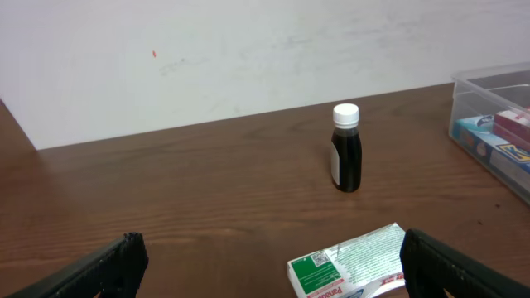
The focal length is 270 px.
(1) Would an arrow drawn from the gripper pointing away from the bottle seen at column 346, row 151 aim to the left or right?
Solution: Left
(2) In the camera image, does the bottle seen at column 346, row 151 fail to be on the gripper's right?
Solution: No
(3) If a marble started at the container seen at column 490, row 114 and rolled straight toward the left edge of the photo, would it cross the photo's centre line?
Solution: Yes
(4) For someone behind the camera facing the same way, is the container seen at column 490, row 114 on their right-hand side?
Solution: Yes
